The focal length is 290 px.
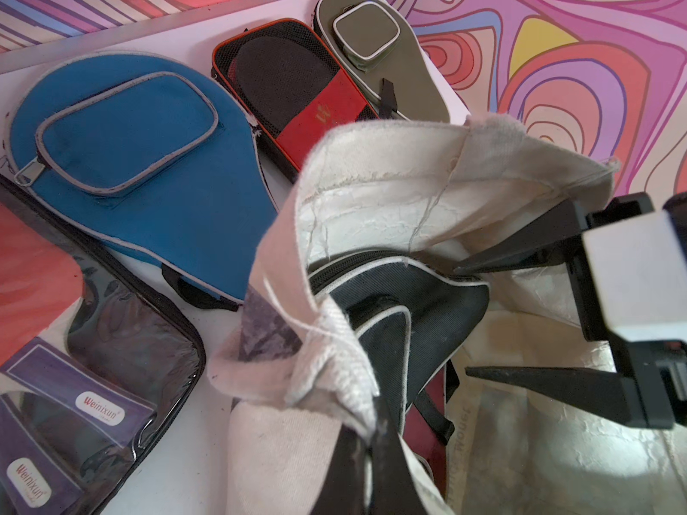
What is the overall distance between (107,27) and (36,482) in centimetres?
43.8

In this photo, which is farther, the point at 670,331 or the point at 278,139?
the point at 278,139

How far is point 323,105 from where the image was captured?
1.306 feet

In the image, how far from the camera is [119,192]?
27.5 centimetres

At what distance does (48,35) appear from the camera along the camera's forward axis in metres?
0.333

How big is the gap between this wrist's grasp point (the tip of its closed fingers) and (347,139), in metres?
0.095

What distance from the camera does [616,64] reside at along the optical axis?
1.436 feet

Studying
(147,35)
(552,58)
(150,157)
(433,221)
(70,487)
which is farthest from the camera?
(552,58)

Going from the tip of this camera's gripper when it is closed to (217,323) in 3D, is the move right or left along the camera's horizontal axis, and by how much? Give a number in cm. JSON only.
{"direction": "left", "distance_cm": 13.6}

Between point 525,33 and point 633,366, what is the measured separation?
0.604 meters

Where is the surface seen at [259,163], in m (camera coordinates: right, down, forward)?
(-0.096, -0.103, 0.340)

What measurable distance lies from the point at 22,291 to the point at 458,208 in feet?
1.109

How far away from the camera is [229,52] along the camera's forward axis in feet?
1.198

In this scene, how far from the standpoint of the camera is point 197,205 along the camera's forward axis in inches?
12.08

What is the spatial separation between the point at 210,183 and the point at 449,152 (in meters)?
0.261

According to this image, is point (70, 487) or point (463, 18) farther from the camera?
point (463, 18)

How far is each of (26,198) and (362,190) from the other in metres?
0.297

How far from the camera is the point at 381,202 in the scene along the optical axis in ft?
0.528

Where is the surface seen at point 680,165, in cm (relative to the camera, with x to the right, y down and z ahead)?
(57.6, -14.7, 44.9)

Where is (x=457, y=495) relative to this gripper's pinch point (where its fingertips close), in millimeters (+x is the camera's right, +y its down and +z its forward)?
(125, 204, 228)

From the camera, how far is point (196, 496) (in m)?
0.269

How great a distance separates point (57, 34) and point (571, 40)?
726 mm

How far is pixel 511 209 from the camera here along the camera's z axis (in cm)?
18.6

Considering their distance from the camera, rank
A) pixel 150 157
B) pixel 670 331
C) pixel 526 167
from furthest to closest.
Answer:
pixel 150 157 > pixel 526 167 > pixel 670 331

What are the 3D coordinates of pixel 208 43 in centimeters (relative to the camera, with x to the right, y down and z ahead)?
(-17.8, -26.8, 39.3)

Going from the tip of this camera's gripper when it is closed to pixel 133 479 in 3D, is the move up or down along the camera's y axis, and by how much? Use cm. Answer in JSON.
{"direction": "down", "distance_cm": 12.6}

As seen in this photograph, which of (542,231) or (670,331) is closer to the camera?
(670,331)
